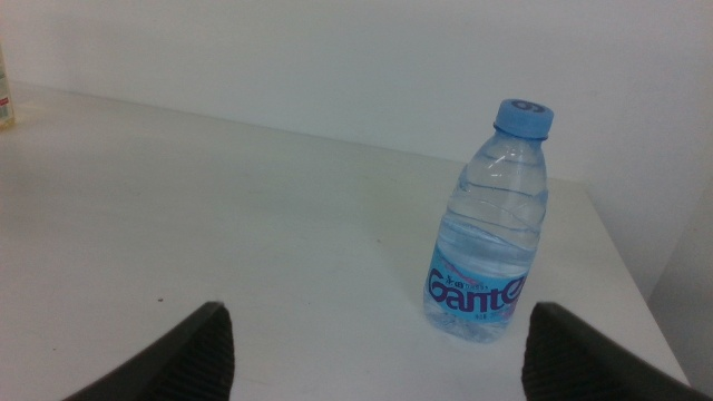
Q: Determine the length of the bottle near (494, 216).
A) 27.1 cm
B) 16.4 cm
A: B)
Q: Let's figure out how wide the blue cap is.
A) 4.9 cm
B) 3.0 cm
A: B)
Q: Compute the depth of the blue cap in camera coordinates.
A) 29.0 cm
B) 48.0 cm
A: A)
Q: What's the actual width across the bottle near (494, 216)?
A) 12.9 cm
B) 6.0 cm
A: B)
Q: Tell me the distance from the viewpoint to the bottle near (494, 216).
A) 31.3 cm
B) 9.1 cm
C) 16.9 cm
A: A)
